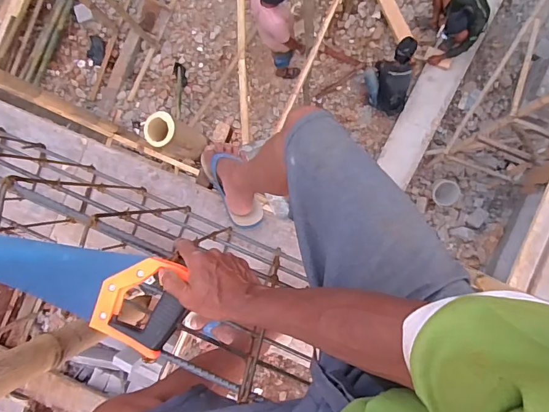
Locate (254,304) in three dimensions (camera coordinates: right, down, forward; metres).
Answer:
(-0.023, 0.112, 0.478)

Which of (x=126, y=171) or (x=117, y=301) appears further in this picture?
(x=126, y=171)

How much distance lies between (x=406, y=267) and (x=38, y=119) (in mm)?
1068

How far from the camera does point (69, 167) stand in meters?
1.090

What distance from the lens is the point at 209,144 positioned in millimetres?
1134

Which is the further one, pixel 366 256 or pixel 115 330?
pixel 115 330

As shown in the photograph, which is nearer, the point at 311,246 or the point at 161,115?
the point at 311,246

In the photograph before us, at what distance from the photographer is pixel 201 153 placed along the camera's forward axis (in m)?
1.099

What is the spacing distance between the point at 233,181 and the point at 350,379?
637 mm

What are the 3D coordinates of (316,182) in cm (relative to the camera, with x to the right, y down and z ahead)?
(5.5, -3.0, 54.8)

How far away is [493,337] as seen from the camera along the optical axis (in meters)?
0.252

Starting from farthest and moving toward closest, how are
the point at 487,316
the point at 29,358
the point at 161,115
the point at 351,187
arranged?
the point at 161,115 → the point at 29,358 → the point at 351,187 → the point at 487,316

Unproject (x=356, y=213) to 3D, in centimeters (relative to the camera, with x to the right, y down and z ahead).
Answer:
(10.0, 0.9, 50.9)

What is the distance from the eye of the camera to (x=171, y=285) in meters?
0.509

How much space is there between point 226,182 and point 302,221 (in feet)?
1.572

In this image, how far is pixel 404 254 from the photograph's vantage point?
47.5 cm

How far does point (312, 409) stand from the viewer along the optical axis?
0.462m

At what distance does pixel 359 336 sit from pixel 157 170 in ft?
2.751

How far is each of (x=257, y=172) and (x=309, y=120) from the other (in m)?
0.428

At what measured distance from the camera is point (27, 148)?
1068 millimetres

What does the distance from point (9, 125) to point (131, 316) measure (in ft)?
2.511

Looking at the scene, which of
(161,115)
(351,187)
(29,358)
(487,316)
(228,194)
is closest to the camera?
(487,316)

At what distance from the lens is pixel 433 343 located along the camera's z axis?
0.929 ft
